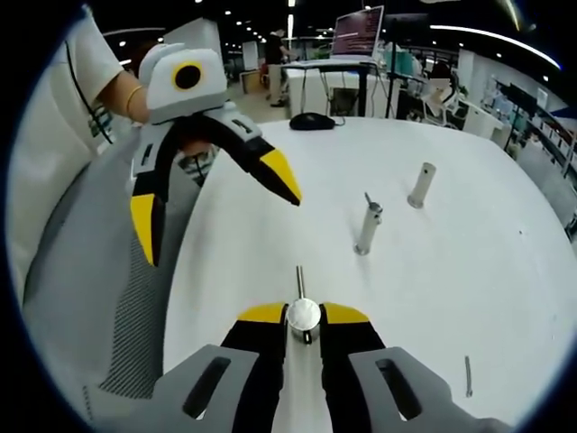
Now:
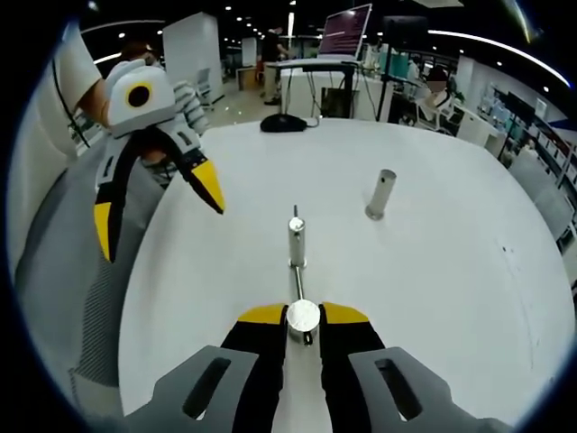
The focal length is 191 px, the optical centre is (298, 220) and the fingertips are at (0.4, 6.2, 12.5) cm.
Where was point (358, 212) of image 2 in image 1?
[401, 201]
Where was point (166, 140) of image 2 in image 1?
[217, 128]
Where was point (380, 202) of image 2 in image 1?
[422, 192]
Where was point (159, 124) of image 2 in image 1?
[206, 112]
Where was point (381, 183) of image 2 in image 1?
[424, 175]
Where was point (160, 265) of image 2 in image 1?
[201, 266]
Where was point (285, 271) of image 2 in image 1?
[350, 259]
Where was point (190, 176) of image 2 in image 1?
[257, 165]
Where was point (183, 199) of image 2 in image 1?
[220, 196]
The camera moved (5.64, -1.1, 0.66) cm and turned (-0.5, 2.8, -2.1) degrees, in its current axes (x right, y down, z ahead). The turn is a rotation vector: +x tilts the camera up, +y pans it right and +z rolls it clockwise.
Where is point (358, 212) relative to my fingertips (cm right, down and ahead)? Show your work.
In image 1: (401, 201)
Lens distortion: too large to triangulate
Estimated depth ≈ 23.9 cm
Right of the camera ≈ 7.8 cm
Down from the camera ≈ -1.0 cm
Offset = (right, down, depth) - fingertips = (7.8, -1.0, 23.9) - (0.4, 6.2, 12.5) = (7.4, -7.2, 11.4) cm
If I closed now, would that point be between the fingertips? no
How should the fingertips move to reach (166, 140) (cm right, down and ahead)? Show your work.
In image 1: (217, 128)
Lens distortion: too large to triangulate
Estimated depth ≈ 14.6 cm
Right of the camera ≈ -13.3 cm
Down from the camera ≈ -8.0 cm
Offset = (right, down, depth) - fingertips = (-13.3, -8.0, 14.6) - (0.4, 6.2, 12.5) = (-13.7, -14.2, 2.1) cm
If I closed now, would that point be between the fingertips? no
